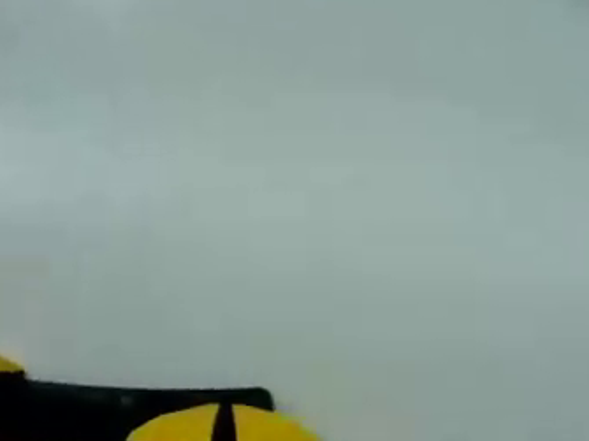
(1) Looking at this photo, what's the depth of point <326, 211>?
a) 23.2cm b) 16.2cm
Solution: b
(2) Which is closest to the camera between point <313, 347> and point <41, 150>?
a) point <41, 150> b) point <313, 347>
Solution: b
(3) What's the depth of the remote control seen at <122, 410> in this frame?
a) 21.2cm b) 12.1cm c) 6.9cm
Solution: b
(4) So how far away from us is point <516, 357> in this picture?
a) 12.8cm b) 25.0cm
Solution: a
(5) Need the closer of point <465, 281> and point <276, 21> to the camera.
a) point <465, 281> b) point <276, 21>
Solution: a
